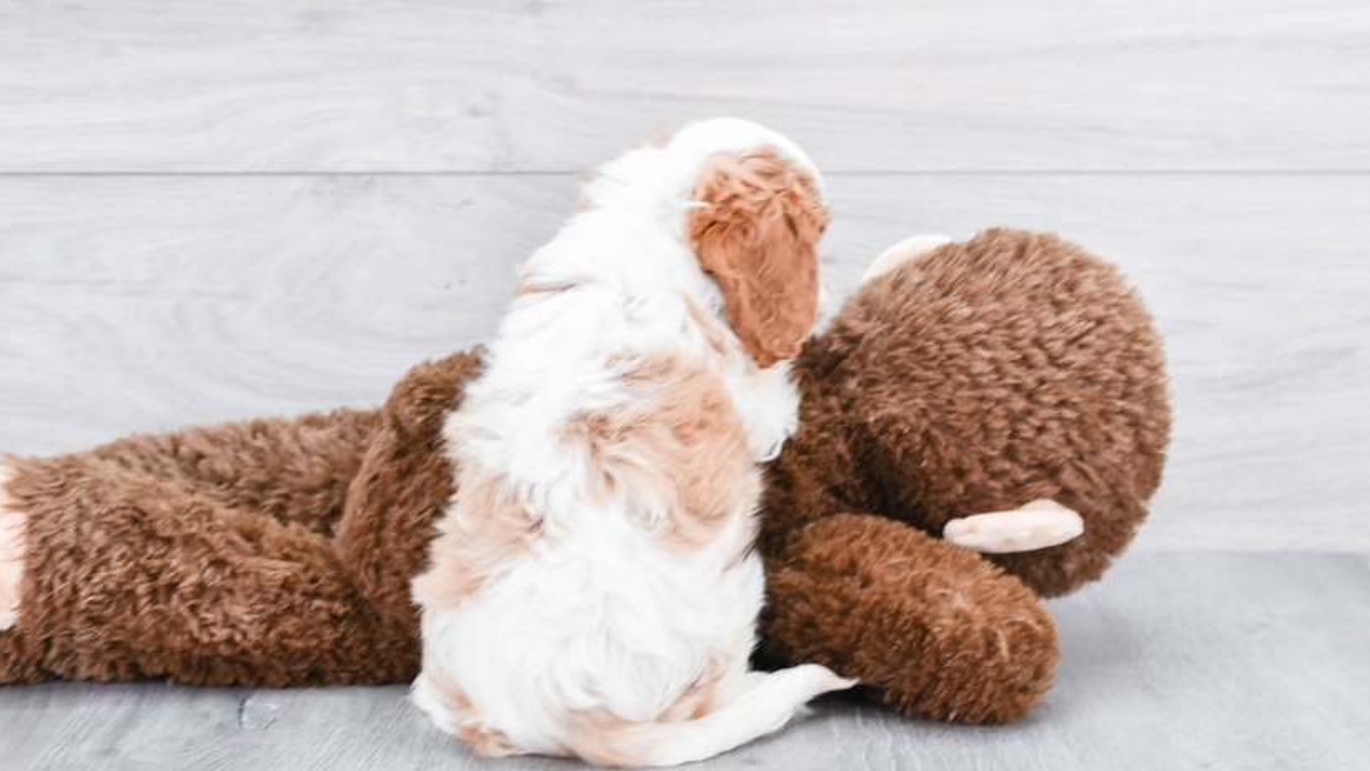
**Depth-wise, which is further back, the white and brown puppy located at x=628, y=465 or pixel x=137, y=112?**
pixel x=137, y=112

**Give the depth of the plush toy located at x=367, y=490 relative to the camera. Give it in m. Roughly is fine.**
0.87 m

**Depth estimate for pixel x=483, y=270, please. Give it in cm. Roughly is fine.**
106 cm

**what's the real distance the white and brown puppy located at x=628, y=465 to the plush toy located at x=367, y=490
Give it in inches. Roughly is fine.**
6 in

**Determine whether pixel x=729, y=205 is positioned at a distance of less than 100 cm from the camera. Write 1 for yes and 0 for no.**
1

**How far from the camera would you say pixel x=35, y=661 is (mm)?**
891 mm

